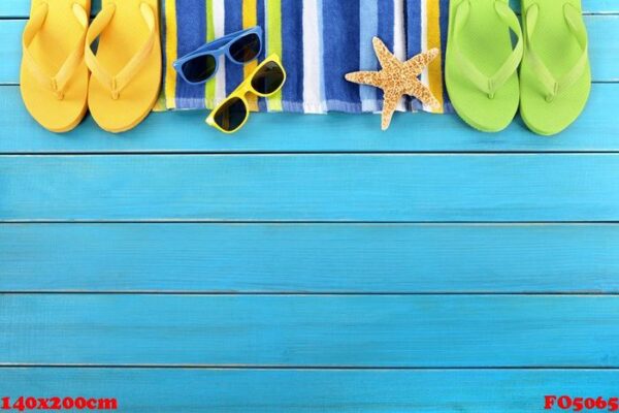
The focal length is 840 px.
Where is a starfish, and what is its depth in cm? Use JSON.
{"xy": [397, 78], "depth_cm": 127.1}
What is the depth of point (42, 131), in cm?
131.9
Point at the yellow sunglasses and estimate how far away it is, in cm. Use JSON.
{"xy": [251, 85], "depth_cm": 127.2}
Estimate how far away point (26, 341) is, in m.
1.307
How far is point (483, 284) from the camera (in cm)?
129.7
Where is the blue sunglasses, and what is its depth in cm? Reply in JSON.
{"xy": [216, 49], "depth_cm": 127.7}
